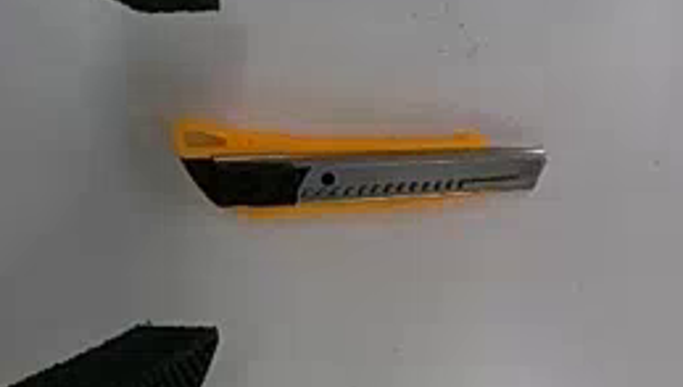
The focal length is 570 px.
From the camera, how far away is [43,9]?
0.675 ft

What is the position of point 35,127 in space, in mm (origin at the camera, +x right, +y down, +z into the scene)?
(-104, -23, 214)

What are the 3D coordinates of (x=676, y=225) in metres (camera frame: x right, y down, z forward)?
(0.182, 0.018, 0.290)

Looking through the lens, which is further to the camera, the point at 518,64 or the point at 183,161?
the point at 518,64

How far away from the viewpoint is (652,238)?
287mm

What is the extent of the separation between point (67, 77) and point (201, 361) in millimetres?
112

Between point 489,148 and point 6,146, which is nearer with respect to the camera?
point 6,146

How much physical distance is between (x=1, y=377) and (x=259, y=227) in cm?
10.5

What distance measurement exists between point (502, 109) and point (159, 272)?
0.16 meters

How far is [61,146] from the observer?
0.712ft

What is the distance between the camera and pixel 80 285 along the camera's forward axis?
0.752 ft

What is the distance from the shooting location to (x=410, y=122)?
0.24 m

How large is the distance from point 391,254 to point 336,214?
32mm

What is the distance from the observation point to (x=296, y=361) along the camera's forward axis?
256 millimetres

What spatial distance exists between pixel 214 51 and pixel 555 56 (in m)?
0.15

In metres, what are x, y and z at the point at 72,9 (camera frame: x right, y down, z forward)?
(-0.091, -0.063, 0.207)

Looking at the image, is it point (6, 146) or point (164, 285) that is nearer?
point (6, 146)

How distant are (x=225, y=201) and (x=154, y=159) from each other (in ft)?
0.11

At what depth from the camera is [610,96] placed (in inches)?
10.34

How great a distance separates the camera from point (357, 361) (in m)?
0.26

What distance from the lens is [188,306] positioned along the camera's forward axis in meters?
0.24
